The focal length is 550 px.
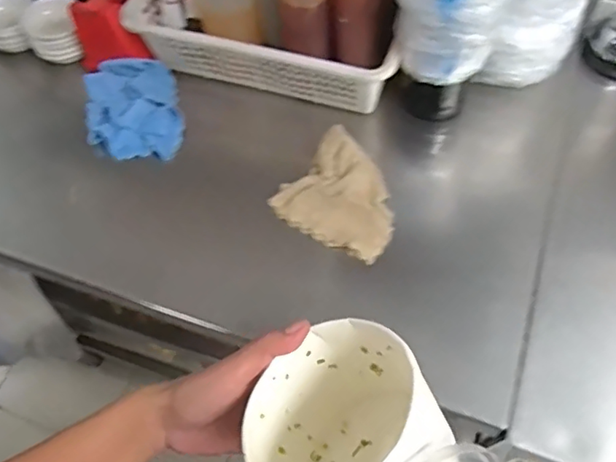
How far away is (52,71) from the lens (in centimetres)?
75.7

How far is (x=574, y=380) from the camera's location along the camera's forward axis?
47.5 cm

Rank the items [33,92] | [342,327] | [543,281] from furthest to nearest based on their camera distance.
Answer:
[33,92] > [543,281] > [342,327]

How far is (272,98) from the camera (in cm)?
67.0

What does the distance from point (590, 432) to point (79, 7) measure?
0.656m

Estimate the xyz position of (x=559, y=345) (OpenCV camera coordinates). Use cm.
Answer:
(22.6, 10.3, 49.3)

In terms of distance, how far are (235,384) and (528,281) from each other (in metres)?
0.317

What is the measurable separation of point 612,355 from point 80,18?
645 millimetres

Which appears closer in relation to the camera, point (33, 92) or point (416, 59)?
point (416, 59)

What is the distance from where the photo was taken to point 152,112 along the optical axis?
2.056 ft

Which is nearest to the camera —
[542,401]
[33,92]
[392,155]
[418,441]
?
[418,441]

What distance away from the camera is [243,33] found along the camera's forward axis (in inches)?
24.61

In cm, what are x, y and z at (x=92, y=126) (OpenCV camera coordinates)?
(-23.4, -11.4, 60.4)

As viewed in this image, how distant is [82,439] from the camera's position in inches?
13.63

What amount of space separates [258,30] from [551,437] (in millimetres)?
495

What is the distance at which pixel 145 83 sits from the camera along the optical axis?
2.065 feet

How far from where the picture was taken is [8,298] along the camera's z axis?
35.06 inches

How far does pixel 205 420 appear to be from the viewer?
0.341 meters

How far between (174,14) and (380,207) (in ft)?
1.077

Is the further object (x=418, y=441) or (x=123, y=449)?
(x=123, y=449)

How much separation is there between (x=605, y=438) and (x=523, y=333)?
0.338ft

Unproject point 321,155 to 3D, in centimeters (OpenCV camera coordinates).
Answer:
(1.4, -7.8, 57.0)

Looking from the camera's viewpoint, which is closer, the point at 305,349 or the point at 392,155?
the point at 305,349
